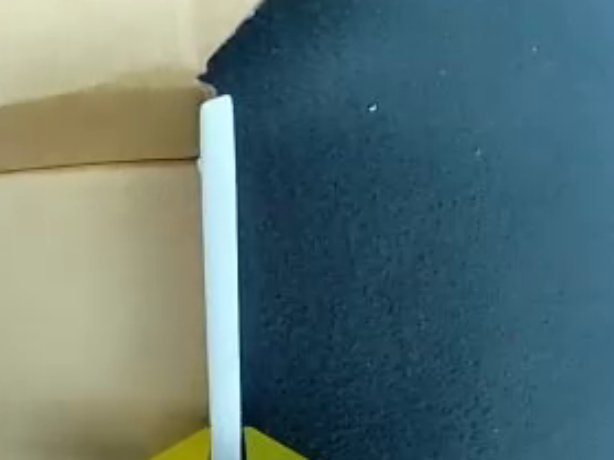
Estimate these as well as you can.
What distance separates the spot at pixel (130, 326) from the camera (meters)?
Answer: I'd say 0.099 meters.
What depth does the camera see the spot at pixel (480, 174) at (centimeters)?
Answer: I'd estimate 12.3 centimeters.
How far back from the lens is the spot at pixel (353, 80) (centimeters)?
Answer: Somewhere near 11.9 centimeters.
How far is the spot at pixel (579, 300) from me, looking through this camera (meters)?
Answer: That's 0.126 meters.
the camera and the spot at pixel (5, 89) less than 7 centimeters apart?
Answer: nope
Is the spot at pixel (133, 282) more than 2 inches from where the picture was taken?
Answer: yep
